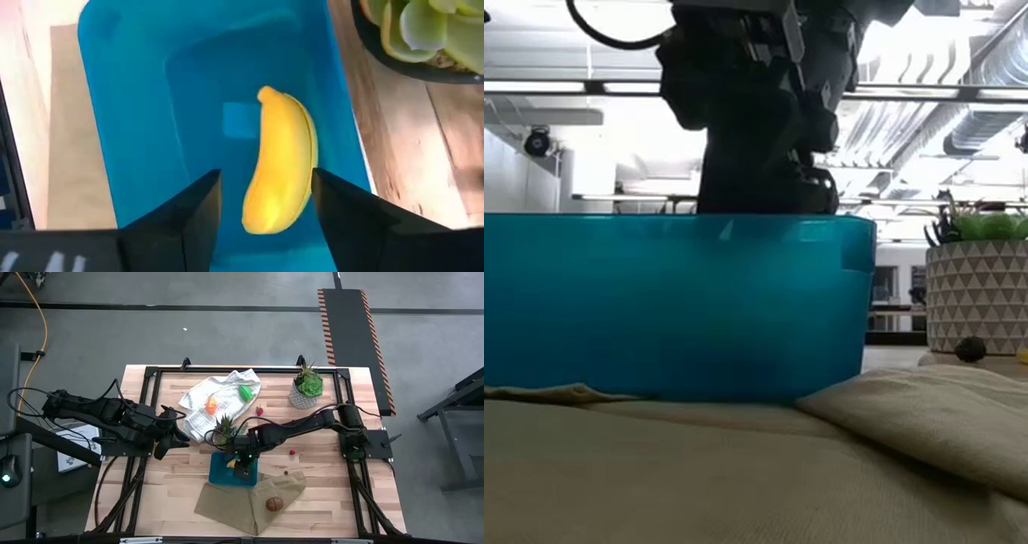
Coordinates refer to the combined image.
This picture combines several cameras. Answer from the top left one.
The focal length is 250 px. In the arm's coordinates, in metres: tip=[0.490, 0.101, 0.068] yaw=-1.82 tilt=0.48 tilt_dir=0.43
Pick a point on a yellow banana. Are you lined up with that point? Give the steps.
Yellow banana: pixel (281, 162)
Going straight down, the gripper lands at: (283, 170)
Offset right in the picture ≈ -0.001 m
Offset up in the picture ≈ 0.004 m
Picture right, in the arm's axes = (cos(yaw), sin(yaw)) = (cos(-1.82), sin(-1.82)) = (-0.247, -0.969)
Picture up, in the arm's axes = (-sin(yaw), cos(yaw)) = (0.969, -0.247)
Move = offset right * picture right + offset up * picture up = -0.001 * (-0.247, -0.969) + 0.004 * (0.969, -0.247) = (0.004, 0.000) m
Target = tip + move = (0.490, 0.101) + (0.004, 0.000) = (0.494, 0.101) m
Distance to move = sqrt(0.004^2 + 0.000^2) = 0.004 m
Lined up (within 0.02 m)? 0.004 < 0.02, so yes
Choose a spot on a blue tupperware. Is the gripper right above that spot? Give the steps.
Blue tupperware: pixel (136, 113)
Going straight down, the gripper lands at: (283, 170)
Offset right in the picture ≈ -0.093 m
Offset up in the picture ≈ 0.034 m
Picture right, in the arm's axes = (cos(yaw), sin(yaw)) = (cos(-1.82), sin(-1.82)) = (-0.247, -0.969)
Picture up, in the arm's axes = (-sin(yaw), cos(yaw)) = (0.969, -0.247)
Move = offset right * picture right + offset up * picture up = -0.093 * (-0.247, -0.969) + 0.034 * (0.969, -0.247) = (0.056, 0.082) m
Target = tip + move = (0.490, 0.101) + (0.056, 0.082) = (0.546, 0.183) m
Distance to move = sqrt(0.056^2 + 0.082^2) = 0.099 m
Lined up (within 0.02 m)? 0.099 >= 0.02, so no
